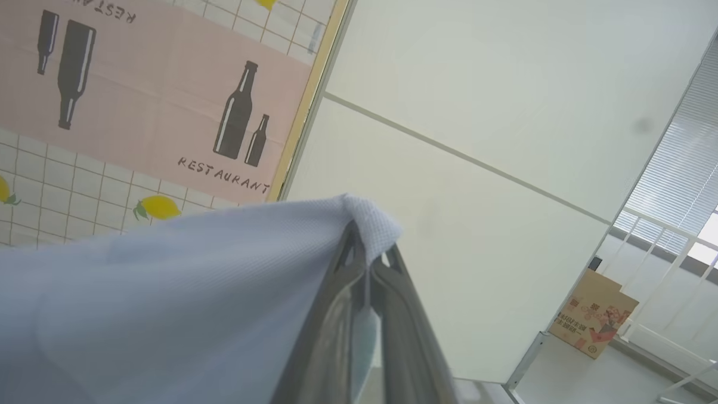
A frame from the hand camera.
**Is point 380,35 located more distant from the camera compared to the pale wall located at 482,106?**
nope

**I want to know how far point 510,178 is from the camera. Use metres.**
Looks like 0.869 m.

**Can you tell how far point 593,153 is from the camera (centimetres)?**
About 87.8 cm.

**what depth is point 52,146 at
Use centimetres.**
Roughly 50.8 cm.

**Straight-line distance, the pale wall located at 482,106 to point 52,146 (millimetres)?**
Close to 924 mm.

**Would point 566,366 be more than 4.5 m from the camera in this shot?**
nope

